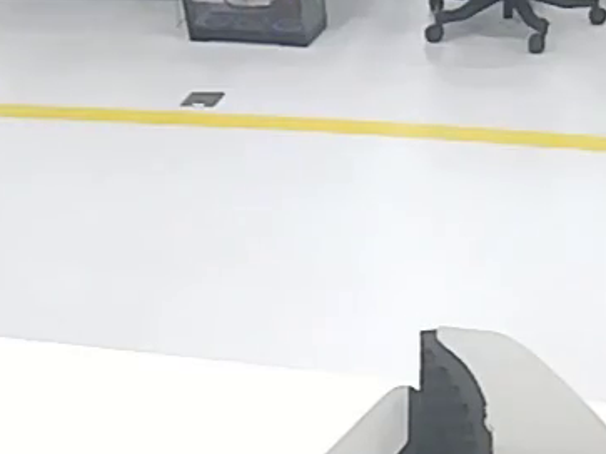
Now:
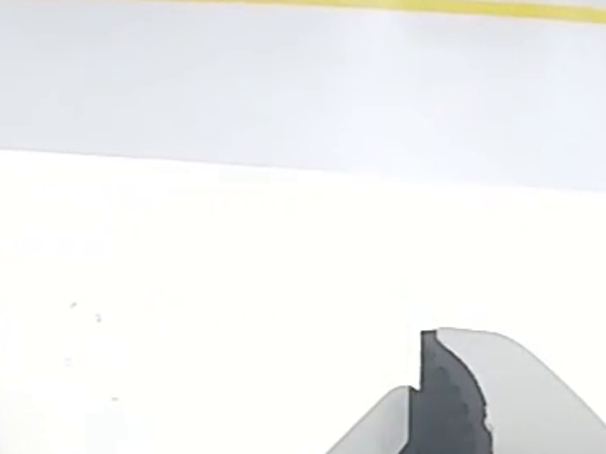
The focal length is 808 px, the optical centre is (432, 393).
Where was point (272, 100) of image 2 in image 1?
[297, 225]
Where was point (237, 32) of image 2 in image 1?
[267, 158]
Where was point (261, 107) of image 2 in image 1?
[286, 232]
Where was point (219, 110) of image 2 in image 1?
[247, 235]
